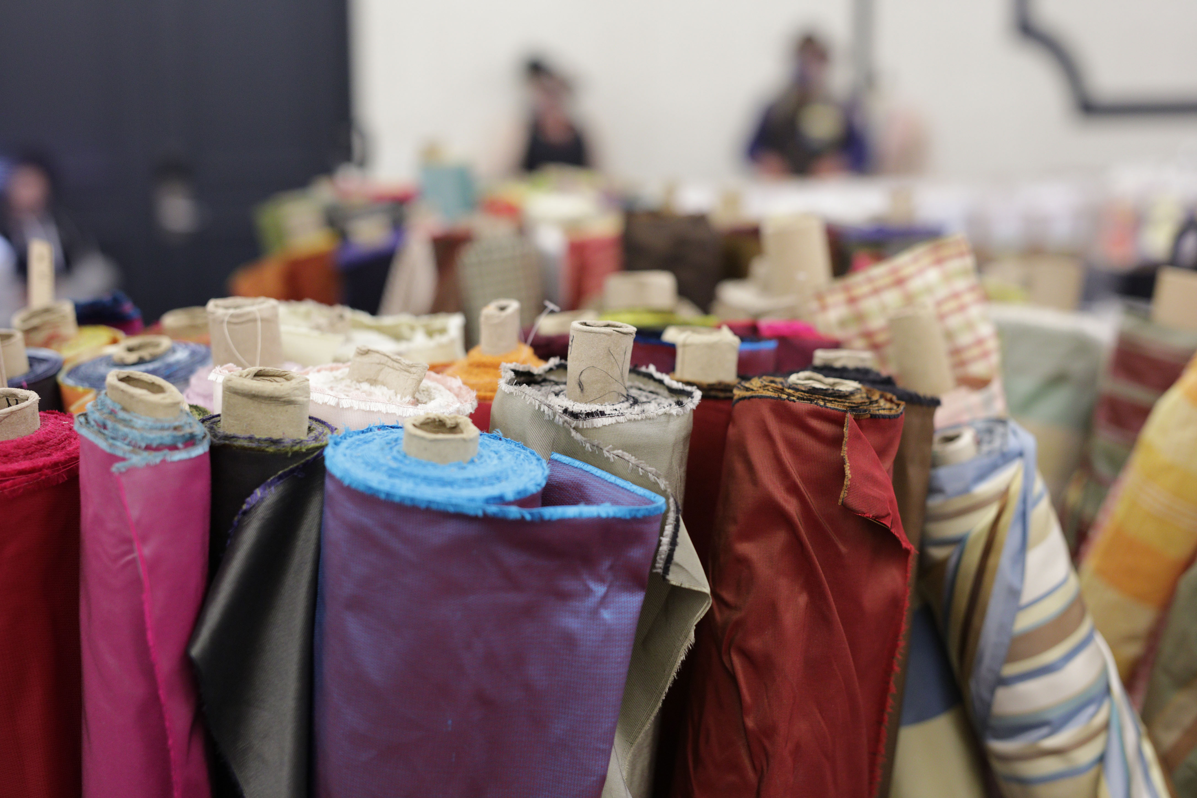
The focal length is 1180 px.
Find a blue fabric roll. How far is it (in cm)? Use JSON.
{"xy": [157, 366], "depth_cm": 107.5}
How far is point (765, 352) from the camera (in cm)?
119.4
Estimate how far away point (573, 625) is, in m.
0.85
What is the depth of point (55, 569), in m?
0.90
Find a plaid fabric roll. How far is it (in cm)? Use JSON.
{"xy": [912, 286], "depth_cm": 131.6}
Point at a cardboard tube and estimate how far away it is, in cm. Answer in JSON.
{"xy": [921, 352], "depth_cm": 120.6}
